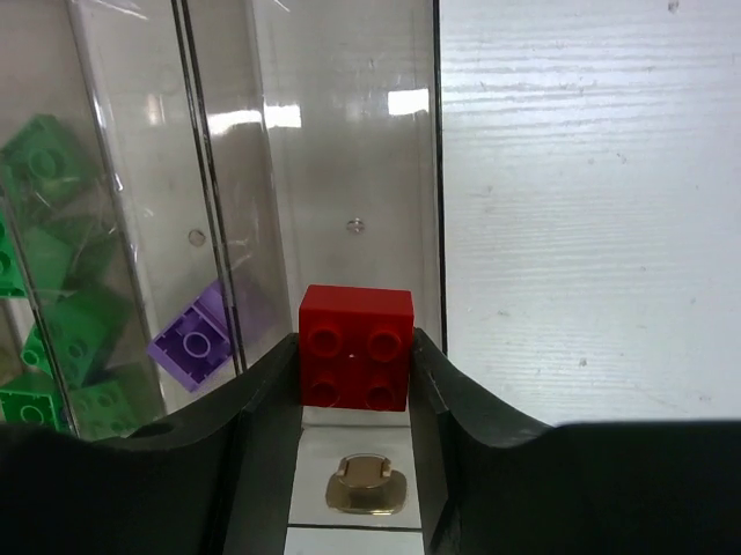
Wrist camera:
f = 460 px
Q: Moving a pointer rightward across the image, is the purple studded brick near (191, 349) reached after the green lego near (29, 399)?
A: yes
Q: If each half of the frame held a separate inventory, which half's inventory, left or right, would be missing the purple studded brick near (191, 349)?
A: right
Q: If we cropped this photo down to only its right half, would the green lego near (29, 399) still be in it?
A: no
